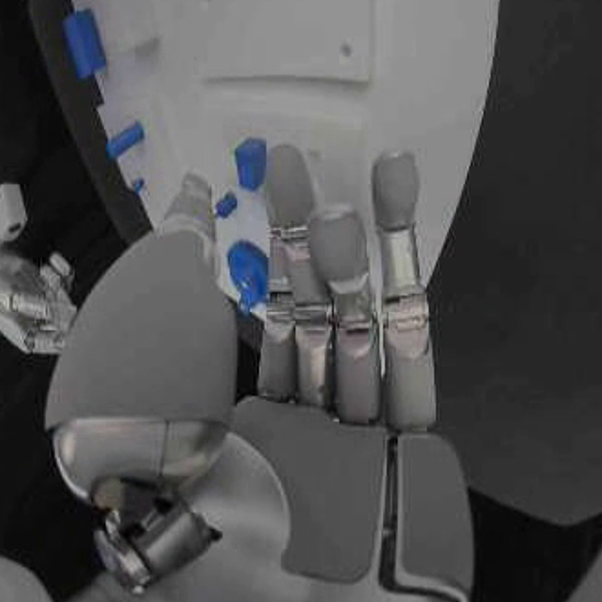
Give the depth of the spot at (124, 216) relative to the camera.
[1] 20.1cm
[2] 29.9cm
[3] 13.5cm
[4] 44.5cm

[4] 44.5cm

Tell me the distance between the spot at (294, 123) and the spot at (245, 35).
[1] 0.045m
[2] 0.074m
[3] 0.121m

[1] 0.045m

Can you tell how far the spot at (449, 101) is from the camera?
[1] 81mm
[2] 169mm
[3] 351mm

[1] 81mm

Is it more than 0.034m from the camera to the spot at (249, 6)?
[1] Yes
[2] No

[1] Yes

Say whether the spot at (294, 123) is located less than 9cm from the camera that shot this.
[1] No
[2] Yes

[1] No

